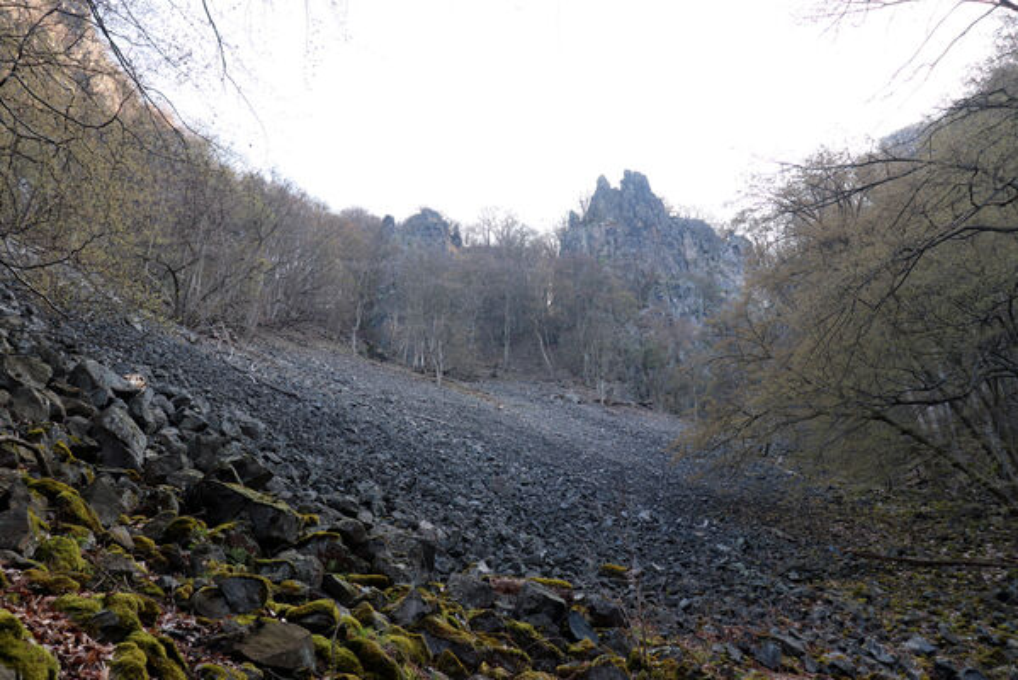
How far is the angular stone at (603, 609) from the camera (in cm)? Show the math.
Opposite edges: (588, 611), (623, 611)
Physical size: about 30.6 cm
Size in pixels = 623 - 588 = 35 px
Focal length: about 550 px
Depth = focal length * physical size / size in pixels = 550 * 30.6 / 35 = 480.9 cm
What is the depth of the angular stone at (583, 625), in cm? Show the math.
Opposite edges: (570, 610), (594, 644)
Physical size: about 34.0 cm
Size in pixels = sqrt((594 - 570)^2 + (644 - 610)^2) = 42 px
Depth = focal length * physical size / size in pixels = 550 * 34.0 / 42 = 445.2 cm
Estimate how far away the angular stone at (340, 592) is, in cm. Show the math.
Opposite edges: (322, 578), (357, 601)
Physical size: about 29.3 cm
Size in pixels = sqrt((357 - 322)^2 + (601 - 578)^2) = 42 px
Depth = focal length * physical size / size in pixels = 550 * 29.3 / 42 = 383.7 cm
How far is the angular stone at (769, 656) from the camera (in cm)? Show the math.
Opposite edges: (768, 640), (769, 668)
Physical size: about 24.5 cm
Size in pixels = sqrt((769 - 768)^2 + (668 - 640)^2) = 28 px
Depth = focal length * physical size / size in pixels = 550 * 24.5 / 28 = 481.2 cm
